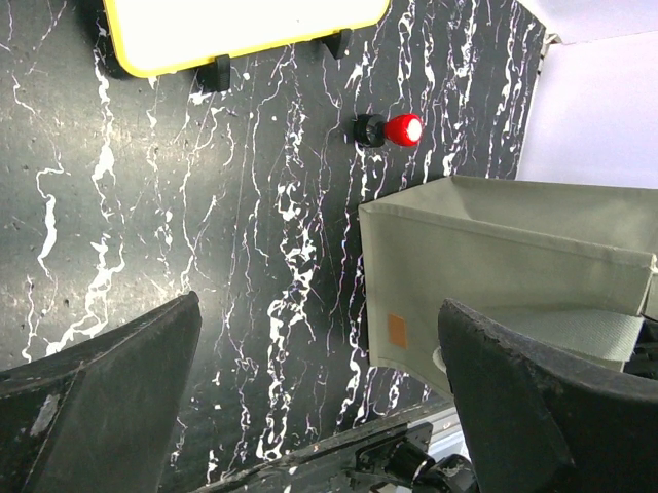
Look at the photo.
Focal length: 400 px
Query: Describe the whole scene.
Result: A gripper's dark fingers reach over a black surface with white marble-like veins. A grey-green fabric bin stands on the right, and a small red and black object lies near the middle. At the top is part of a white panel with a yellow rim and black supports.
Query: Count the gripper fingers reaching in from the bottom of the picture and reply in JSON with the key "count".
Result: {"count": 2}
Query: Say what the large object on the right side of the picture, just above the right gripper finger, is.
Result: It is a grey-green, open-topped fabric storage bin.
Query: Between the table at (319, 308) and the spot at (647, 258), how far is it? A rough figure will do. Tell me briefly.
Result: roughly 33 cm
